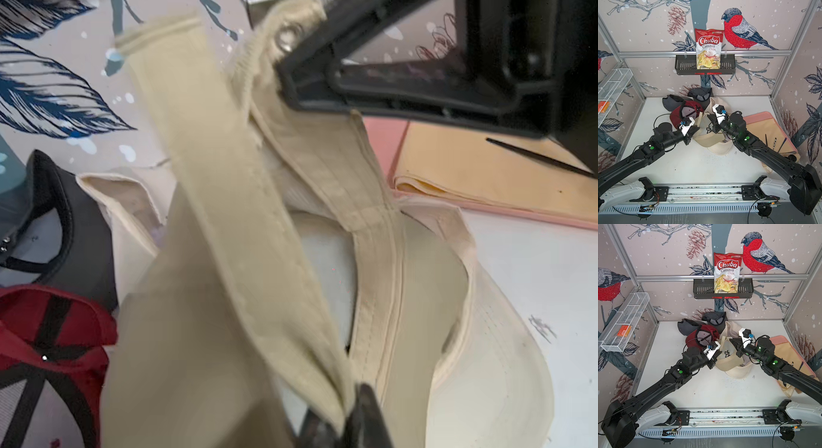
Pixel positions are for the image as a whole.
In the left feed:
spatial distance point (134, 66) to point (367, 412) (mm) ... 78
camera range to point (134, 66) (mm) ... 80
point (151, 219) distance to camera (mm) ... 428
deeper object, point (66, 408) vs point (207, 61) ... point (66, 408)
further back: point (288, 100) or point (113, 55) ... point (113, 55)
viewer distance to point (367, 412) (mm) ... 81
